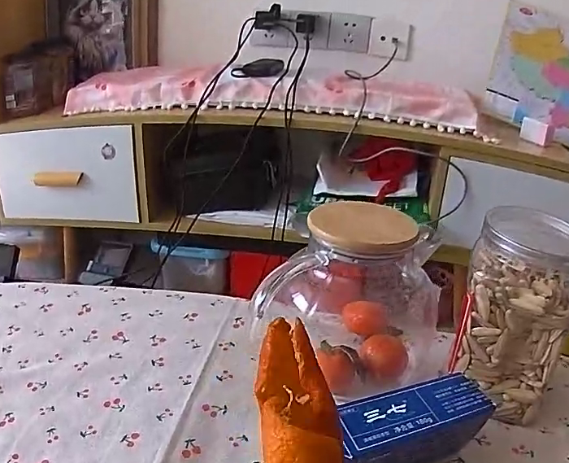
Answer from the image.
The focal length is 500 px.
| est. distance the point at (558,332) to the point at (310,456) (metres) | 0.291 |
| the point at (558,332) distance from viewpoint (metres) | 0.315 |
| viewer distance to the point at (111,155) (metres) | 0.931 |
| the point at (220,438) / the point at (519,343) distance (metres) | 0.230 |
